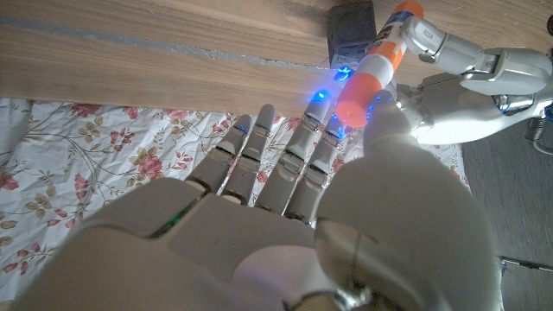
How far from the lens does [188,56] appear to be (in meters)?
0.340

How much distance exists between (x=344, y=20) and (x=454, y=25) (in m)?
0.206

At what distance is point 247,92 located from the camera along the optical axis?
0.479 meters

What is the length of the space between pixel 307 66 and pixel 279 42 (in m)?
0.091

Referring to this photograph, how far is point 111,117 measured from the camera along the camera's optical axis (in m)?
0.498

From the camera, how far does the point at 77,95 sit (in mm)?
432

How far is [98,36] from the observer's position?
28.5 cm

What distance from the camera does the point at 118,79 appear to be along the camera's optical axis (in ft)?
1.264

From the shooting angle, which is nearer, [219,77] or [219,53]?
[219,53]

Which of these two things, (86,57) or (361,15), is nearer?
(361,15)

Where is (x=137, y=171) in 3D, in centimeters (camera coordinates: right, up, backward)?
(-36.8, -2.2, -50.1)

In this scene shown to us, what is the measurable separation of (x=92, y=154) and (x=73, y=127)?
0.243 feet

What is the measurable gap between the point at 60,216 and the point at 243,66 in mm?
523

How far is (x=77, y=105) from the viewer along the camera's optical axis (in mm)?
481

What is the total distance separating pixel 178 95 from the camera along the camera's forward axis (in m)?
0.464

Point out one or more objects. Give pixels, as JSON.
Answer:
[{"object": "orange cap", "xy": [363, 91]}]

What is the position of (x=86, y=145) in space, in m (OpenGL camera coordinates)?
(-0.475, 0.038, -0.476)

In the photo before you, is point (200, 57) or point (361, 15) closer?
point (361, 15)
